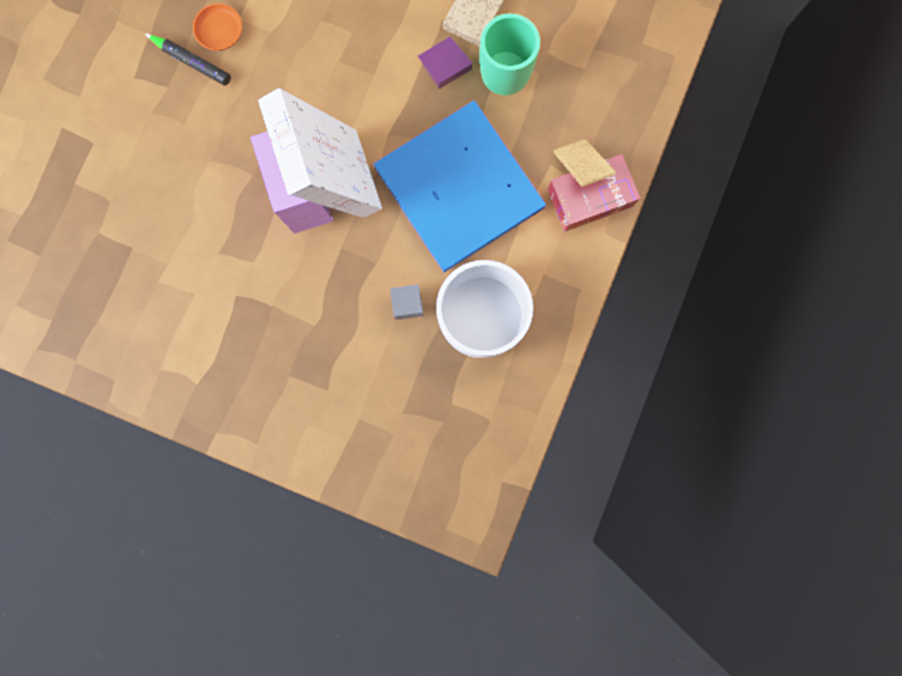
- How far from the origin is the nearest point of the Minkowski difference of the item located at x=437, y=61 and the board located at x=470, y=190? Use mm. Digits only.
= 40
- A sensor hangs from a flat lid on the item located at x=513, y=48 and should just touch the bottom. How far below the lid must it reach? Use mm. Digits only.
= 69
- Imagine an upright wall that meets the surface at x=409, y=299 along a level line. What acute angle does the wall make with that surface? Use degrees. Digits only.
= 90
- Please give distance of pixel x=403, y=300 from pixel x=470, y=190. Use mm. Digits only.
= 153
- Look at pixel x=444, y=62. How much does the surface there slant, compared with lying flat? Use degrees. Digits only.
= 17
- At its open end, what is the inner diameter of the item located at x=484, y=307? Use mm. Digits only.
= 94
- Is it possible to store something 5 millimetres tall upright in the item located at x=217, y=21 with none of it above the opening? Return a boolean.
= True
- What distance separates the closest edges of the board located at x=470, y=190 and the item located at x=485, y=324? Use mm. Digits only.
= 17
